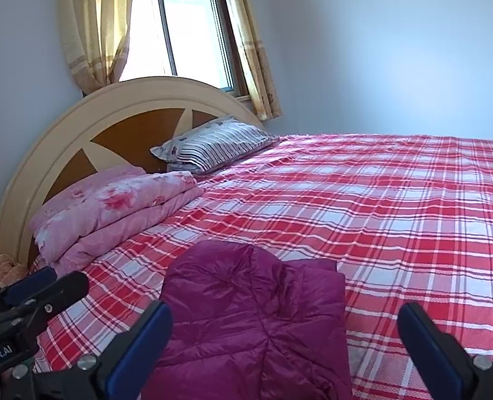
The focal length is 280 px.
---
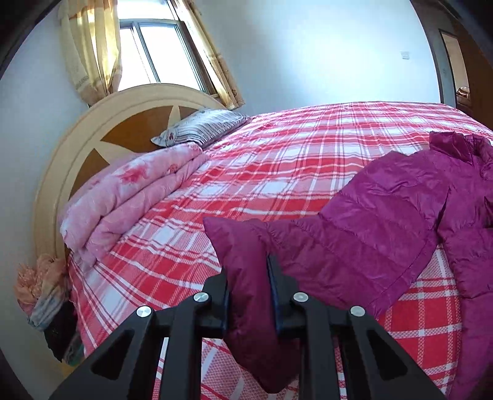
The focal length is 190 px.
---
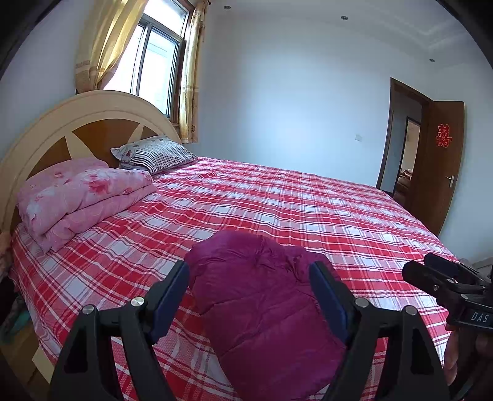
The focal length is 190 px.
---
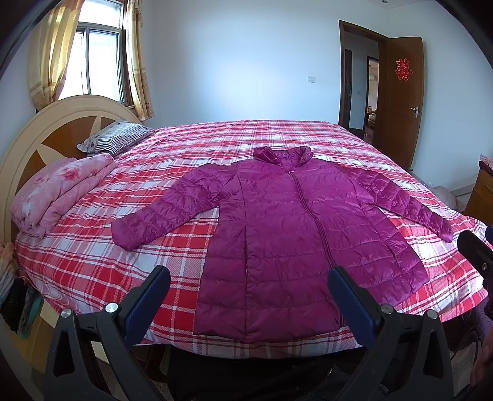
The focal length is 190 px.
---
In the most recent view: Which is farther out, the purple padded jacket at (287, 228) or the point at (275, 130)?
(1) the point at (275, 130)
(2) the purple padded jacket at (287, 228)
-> (1)
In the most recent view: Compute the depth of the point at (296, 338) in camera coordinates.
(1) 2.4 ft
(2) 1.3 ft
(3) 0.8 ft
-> (3)
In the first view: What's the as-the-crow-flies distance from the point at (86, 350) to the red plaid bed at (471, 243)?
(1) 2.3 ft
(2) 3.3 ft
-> (1)
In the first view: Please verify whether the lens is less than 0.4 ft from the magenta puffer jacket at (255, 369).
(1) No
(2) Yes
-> (1)
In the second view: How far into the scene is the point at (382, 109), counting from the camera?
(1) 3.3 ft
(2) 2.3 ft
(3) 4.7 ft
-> (2)
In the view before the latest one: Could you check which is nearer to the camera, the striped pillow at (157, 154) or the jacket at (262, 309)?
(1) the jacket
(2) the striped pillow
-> (1)
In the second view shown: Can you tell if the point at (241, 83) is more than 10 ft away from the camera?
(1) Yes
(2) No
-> (2)
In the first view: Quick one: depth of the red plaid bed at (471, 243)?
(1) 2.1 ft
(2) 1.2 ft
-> (2)
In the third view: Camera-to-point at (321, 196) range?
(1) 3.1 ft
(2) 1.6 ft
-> (1)
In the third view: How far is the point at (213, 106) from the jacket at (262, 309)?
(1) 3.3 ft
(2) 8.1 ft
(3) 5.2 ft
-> (2)
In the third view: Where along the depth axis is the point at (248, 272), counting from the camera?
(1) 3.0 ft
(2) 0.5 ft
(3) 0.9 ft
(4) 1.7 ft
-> (3)
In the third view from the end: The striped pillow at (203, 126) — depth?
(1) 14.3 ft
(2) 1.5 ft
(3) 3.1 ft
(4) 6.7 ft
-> (3)
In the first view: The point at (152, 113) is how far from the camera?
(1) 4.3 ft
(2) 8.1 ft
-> (1)
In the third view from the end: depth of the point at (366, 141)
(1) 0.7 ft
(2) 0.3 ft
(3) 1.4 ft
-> (3)
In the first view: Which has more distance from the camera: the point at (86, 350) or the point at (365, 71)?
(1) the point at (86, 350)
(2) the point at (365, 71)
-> (2)
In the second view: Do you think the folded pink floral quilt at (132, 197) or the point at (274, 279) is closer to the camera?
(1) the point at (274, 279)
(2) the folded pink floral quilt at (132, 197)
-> (1)
